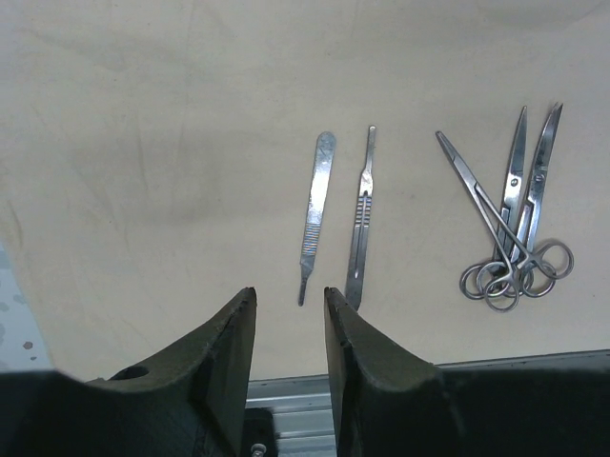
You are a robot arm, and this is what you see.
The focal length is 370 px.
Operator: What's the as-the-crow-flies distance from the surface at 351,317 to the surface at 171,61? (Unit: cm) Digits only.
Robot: 19.2
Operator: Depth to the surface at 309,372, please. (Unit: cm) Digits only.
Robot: 29.8
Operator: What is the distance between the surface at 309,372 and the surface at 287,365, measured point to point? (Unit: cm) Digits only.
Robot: 1.9
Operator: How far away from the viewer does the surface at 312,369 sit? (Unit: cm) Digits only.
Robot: 29.7
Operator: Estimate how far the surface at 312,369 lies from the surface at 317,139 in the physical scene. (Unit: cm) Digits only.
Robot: 18.0
